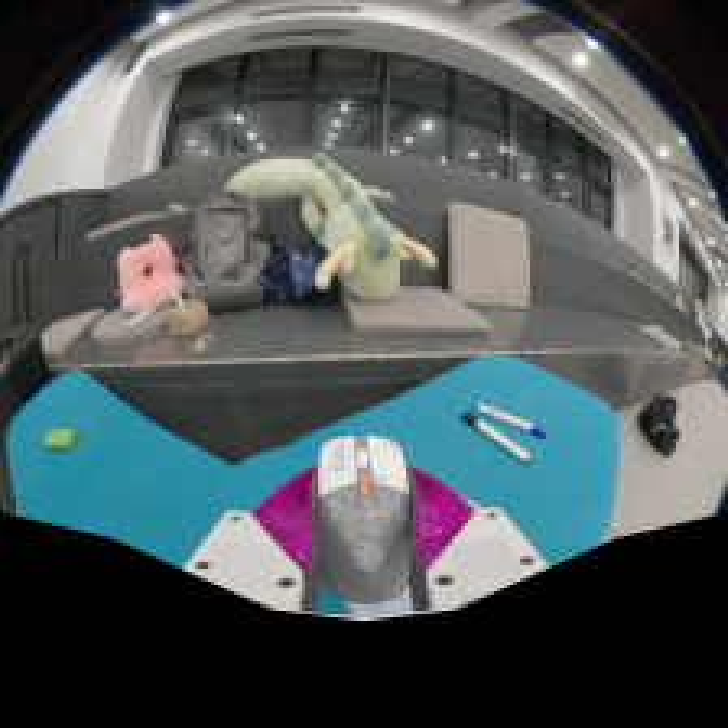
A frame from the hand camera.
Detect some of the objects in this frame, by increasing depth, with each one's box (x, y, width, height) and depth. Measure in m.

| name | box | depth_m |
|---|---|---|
| whiteboard marker | [465, 413, 68, 52] | 0.437 |
| green dragon plush toy | [224, 153, 215, 149] | 0.813 |
| pink plush pillow | [117, 234, 68, 78] | 0.861 |
| gray backpack | [182, 192, 88, 117] | 0.862 |
| gray cushion | [341, 286, 150, 49] | 0.909 |
| dark blue bag | [263, 237, 62, 65] | 0.947 |
| gray cushion | [448, 202, 82, 107] | 1.121 |

